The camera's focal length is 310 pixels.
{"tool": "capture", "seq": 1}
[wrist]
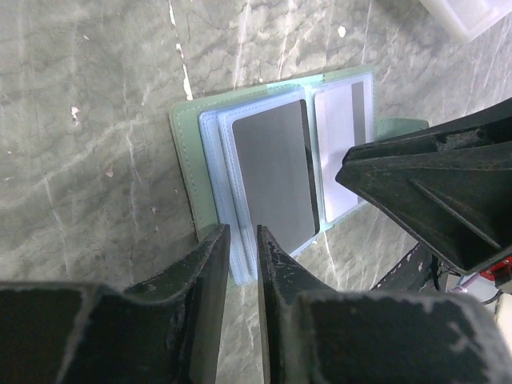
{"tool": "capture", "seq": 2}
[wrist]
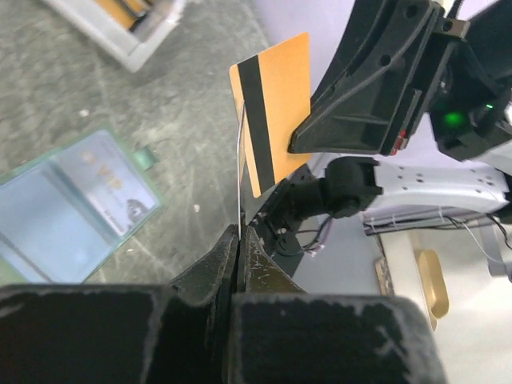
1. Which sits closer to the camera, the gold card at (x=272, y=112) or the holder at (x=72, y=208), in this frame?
The gold card.
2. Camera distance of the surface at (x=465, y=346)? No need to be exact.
120 cm.
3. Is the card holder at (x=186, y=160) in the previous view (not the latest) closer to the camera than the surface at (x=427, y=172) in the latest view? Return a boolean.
True
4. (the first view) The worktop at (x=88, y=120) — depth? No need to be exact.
12 cm.
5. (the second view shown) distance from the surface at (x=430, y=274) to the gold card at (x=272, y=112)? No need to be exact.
93 cm.
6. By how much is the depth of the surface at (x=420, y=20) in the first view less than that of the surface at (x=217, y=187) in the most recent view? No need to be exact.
17 cm.
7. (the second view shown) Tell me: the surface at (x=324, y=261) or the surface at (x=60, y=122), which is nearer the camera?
The surface at (x=60, y=122).
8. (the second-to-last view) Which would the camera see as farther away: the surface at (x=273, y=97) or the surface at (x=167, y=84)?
The surface at (x=273, y=97).
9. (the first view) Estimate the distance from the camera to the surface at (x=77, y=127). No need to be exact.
12 cm.
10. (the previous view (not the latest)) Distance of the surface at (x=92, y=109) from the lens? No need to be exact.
12 cm.
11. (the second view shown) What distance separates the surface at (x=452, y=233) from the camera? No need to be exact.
97 cm.
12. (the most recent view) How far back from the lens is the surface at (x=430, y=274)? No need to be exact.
90 cm.
